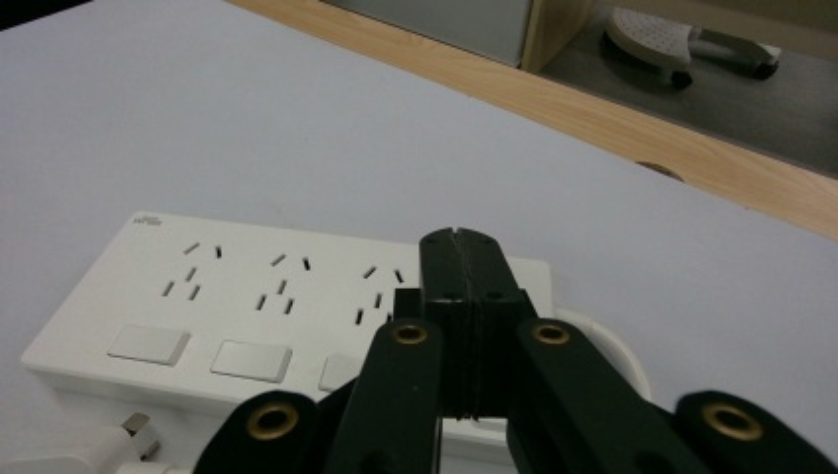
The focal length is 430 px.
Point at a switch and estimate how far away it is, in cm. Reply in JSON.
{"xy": [149, 344], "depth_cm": 17.2}
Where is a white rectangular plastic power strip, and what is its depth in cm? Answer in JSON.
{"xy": [220, 311], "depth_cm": 18.3}
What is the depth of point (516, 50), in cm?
136.3
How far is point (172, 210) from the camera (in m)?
0.25
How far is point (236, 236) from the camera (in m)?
0.21
